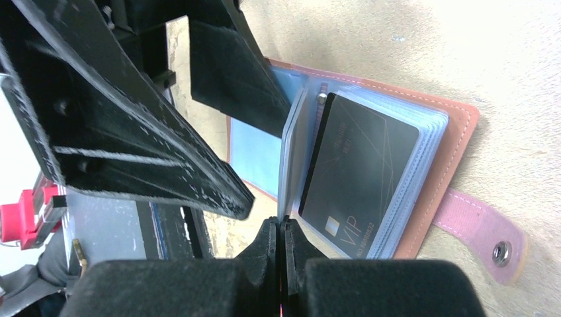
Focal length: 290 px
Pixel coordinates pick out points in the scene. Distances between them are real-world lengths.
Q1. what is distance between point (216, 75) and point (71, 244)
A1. 70.3 centimeters

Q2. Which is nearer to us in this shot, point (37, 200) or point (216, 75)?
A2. point (216, 75)

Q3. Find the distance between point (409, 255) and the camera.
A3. 15.6 centimeters

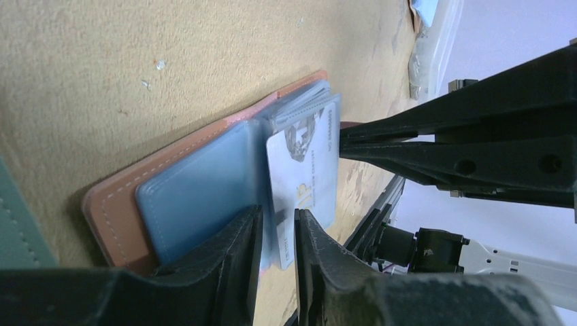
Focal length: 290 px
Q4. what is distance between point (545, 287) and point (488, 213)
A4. 36.2 centimeters

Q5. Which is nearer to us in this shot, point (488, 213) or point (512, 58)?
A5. point (512, 58)

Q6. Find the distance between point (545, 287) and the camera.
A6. 36.8 centimeters

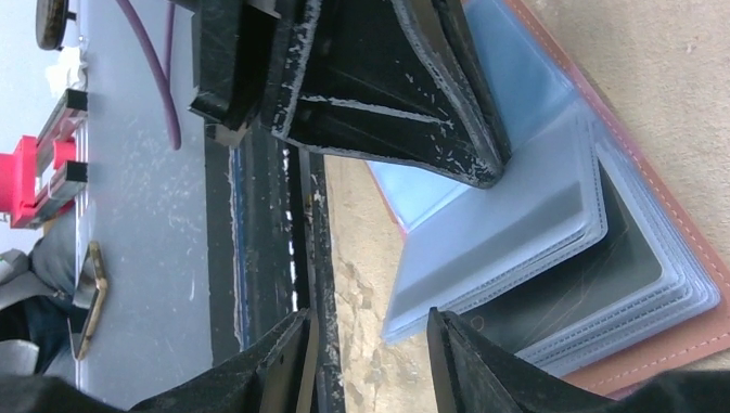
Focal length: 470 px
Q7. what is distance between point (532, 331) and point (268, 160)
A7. 21.1 centimeters

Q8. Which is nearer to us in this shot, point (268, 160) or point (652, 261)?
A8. point (652, 261)

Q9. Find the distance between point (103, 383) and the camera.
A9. 56.7 centimeters

